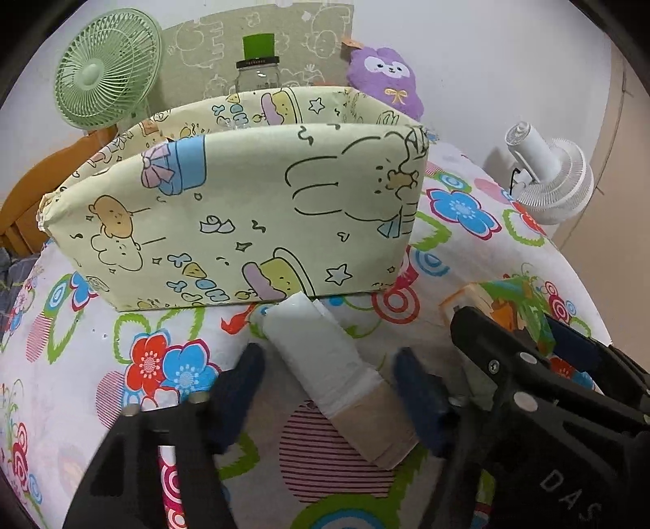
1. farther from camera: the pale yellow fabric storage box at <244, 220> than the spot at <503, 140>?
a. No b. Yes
a. No
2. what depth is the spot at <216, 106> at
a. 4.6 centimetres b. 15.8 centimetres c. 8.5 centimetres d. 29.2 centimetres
b. 15.8 centimetres
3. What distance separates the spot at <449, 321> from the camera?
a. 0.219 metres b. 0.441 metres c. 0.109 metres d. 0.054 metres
c. 0.109 metres
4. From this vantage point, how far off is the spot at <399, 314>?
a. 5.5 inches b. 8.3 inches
a. 5.5 inches
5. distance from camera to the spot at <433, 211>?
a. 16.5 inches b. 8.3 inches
b. 8.3 inches
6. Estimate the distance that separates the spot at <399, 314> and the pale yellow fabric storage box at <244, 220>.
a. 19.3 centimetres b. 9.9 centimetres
b. 9.9 centimetres
